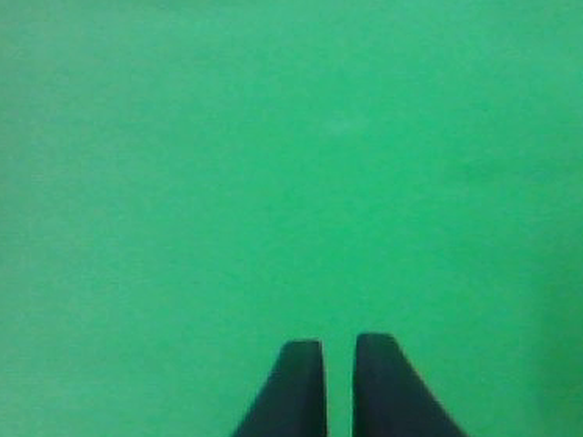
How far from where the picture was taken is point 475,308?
9.45 inches

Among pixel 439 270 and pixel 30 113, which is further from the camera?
pixel 30 113

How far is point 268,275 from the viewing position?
262mm

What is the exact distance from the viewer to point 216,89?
28.3cm

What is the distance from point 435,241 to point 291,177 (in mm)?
54

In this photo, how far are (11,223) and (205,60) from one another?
0.310 feet

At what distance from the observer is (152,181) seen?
0.926ft

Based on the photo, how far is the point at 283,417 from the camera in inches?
3.65

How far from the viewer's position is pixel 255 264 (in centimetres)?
26.4

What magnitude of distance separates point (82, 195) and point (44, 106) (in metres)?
0.042

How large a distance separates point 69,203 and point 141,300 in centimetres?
4.8

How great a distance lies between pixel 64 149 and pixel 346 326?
0.128 m

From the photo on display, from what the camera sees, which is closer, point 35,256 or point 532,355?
point 532,355

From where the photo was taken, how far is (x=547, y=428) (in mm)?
227

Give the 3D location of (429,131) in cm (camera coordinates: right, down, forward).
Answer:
(4.6, -2.9, 25.7)

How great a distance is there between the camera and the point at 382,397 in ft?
0.322

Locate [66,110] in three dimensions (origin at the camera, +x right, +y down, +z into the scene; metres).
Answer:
(-0.085, -0.041, 0.300)

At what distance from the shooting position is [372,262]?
25.2 cm

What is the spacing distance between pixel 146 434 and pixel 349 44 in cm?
14.9

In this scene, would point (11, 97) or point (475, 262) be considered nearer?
point (475, 262)

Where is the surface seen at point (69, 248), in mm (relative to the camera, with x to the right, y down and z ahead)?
(-80, 11, 286)
